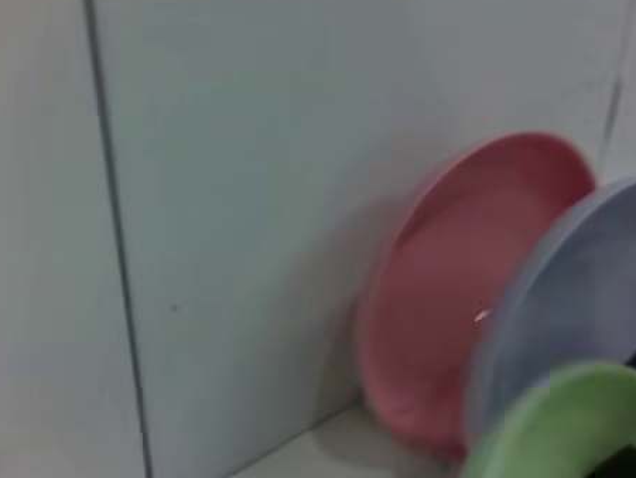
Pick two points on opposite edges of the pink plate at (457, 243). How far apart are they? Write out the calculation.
Physical span ≈ 18.6 cm
Opposite edges: (387, 426), (529, 134)
Span in pixels = √((529 − 387)² + (426 − 134)²) = 325 px
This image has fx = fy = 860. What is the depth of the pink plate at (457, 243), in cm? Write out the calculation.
Distance from the camera = focal length × physical span ÷ span in pixels = 860 × 18.6 ÷ 325 = 49.2 cm
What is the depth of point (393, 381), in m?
0.508
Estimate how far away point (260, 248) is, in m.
0.471
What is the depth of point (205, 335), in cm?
47.1
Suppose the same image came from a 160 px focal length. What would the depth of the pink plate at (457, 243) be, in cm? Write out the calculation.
Distance from the camera = focal length × physical span ÷ span in pixels = 160 × 18.6 ÷ 325 = 9.2 cm
